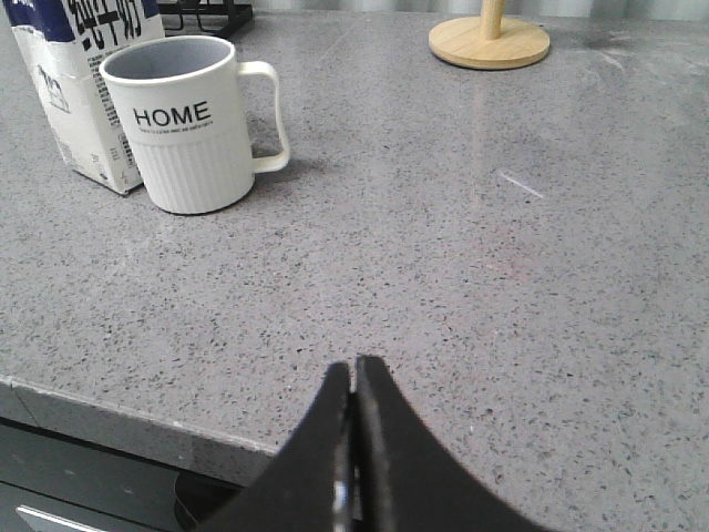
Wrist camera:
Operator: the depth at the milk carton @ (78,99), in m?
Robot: Around 0.34 m.
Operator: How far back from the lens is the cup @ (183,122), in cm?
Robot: Around 32 cm.
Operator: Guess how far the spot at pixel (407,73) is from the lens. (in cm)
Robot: Around 54 cm.
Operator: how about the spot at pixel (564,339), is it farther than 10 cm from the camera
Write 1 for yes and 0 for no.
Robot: 1
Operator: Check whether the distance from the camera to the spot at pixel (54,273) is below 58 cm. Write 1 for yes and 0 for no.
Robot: 1
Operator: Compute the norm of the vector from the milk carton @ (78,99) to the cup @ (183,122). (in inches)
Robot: Around 3 in.
